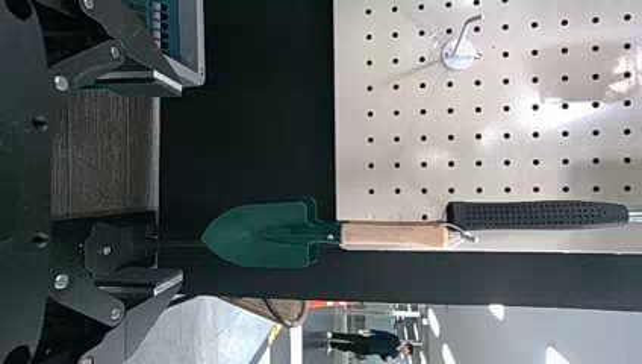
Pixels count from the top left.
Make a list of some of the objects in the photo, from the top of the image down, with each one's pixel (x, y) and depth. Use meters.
teal plastic basket: [161, 17]; 0.316 m
metal wall hook: [458, 53]; 0.357 m
white pegboard: [551, 108]; 0.348 m
black tool handle: [550, 214]; 0.264 m
green garden trowel: [285, 234]; 0.290 m

